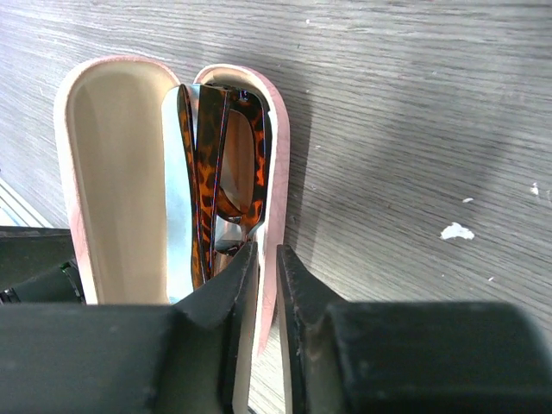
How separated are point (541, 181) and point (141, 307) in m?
0.12

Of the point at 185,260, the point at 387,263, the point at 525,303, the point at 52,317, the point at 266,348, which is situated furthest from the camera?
the point at 266,348

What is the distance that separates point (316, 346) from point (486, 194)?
0.10 m

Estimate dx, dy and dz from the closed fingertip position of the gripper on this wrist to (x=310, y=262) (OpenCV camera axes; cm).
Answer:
(2.1, 0.8, 1.9)

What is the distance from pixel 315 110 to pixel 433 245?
0.07m

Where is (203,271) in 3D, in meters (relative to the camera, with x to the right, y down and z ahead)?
(-0.033, 0.029, 0.164)

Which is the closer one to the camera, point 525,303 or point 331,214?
point 525,303

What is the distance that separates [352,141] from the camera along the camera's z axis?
0.14 meters

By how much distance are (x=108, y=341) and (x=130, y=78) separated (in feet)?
0.44

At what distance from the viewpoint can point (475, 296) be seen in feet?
0.40

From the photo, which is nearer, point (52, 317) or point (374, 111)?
point (52, 317)

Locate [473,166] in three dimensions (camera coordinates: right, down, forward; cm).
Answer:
(6.7, -1.5, 11.1)

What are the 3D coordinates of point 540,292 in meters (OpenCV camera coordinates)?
(0.088, 0.027, 0.109)

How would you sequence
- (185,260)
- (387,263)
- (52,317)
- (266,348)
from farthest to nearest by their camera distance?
(266,348) → (185,260) → (387,263) → (52,317)

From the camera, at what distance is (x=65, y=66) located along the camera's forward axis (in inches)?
10.69

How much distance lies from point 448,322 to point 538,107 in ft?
0.31

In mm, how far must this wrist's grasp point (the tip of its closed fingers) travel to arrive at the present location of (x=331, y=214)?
33

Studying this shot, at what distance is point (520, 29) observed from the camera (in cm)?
9.3

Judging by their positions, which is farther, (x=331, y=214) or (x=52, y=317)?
(x=331, y=214)

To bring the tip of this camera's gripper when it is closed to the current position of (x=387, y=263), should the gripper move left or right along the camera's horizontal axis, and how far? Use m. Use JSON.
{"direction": "right", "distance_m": 0.051}

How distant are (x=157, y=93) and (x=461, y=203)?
129 millimetres

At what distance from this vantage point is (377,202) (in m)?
0.14

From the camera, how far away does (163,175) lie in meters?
0.17

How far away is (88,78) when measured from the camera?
12.9 cm

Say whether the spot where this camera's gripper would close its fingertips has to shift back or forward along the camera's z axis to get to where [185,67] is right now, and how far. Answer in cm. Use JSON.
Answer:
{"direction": "forward", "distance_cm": 3.4}

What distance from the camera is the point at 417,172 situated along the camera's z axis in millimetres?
123

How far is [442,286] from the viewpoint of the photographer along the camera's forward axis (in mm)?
129
